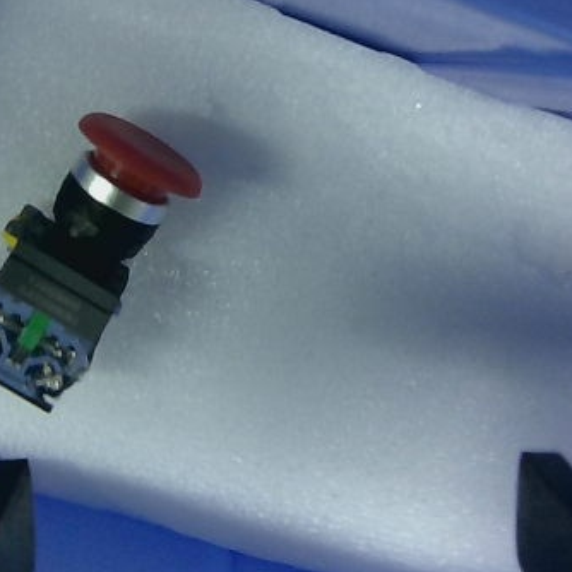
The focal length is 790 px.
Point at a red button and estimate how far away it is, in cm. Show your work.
Location: (131, 158)
Edges: (78, 123), (188, 196)
Size in pixels = √((188 − 78)² + (196 − 123)²) = 132 px
Actual size ≈ 3.5 cm
Distance from the camera = focal length × actual size ÷ size in pixels = 790 × 3.5 ÷ 132 = 20.9 cm
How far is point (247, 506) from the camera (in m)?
0.26
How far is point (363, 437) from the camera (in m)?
0.26
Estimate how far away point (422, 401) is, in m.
0.26
